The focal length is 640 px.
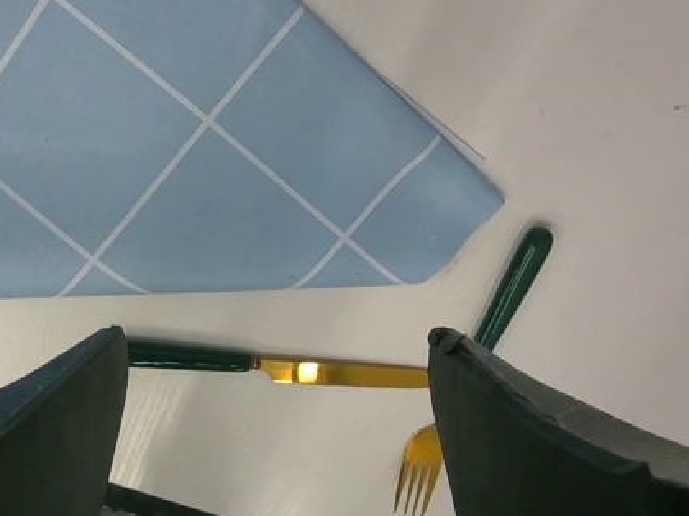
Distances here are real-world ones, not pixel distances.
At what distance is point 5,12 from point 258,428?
9.87 inches

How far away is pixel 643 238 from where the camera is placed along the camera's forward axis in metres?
0.33

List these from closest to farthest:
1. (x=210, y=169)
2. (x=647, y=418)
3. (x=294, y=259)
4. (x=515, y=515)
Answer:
(x=515, y=515) → (x=210, y=169) → (x=294, y=259) → (x=647, y=418)

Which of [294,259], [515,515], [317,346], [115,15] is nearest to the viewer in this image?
[515,515]

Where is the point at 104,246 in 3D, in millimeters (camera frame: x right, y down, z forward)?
(-119, -6, 309)

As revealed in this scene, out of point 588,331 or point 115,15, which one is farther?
point 588,331

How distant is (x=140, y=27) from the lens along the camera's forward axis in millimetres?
262

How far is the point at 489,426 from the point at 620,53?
231 mm

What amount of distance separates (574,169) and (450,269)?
0.243 feet

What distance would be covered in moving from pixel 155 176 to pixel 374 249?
0.368 ft

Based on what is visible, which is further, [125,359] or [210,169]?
[210,169]

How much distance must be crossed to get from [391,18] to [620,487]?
0.24 metres

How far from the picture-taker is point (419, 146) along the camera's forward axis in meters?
0.30

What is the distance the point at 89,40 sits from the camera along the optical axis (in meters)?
0.26

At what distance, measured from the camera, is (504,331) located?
34.0cm

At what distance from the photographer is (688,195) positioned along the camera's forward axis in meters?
0.32

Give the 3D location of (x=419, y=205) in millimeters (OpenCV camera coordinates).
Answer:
(35, -25, 310)

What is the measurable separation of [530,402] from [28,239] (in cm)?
27.7

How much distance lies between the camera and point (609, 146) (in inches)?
11.95

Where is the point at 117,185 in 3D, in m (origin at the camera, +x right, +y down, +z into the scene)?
(-0.108, -0.034, 0.295)

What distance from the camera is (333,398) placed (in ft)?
1.19

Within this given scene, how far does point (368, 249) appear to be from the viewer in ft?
1.05

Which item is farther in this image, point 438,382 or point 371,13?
point 371,13
